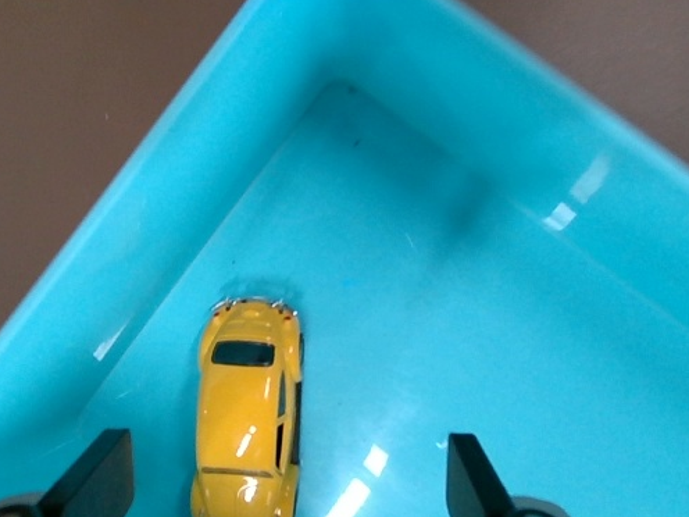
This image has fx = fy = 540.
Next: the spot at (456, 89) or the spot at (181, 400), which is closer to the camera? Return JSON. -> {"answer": "spot at (456, 89)"}
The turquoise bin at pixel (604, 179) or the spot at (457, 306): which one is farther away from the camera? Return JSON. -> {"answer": "spot at (457, 306)"}
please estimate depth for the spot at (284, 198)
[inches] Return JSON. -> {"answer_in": 10}
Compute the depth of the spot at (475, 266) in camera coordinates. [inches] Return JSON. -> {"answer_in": 10}
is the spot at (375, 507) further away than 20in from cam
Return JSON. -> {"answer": false}
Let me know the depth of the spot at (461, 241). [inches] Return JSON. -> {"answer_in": 10}
